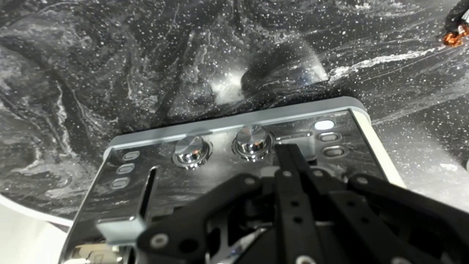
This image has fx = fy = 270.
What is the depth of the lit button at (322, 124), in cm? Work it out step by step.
Physical size ≈ 1.8 cm
Edge pixels: (314, 126), (334, 123)
Size in pixels = √((334 - 314)² + (126 - 123)²) = 20 px
Depth = focal length · physical size / size in pixels = 270 · 1.8 / 20 = 24.3 cm
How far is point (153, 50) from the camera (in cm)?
24.2
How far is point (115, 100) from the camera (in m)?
0.274
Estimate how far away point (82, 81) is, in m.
0.262
